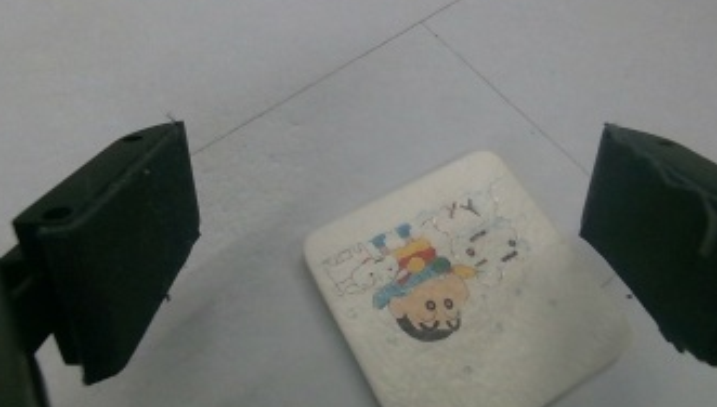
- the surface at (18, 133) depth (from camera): 5.2 in
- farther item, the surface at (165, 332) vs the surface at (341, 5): The surface at (341, 5)
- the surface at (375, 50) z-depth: 5.8 in
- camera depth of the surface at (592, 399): 4.1 in
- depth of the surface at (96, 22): 5.9 in
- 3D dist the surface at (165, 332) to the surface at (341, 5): 4.5 in
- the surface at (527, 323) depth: 4.2 in
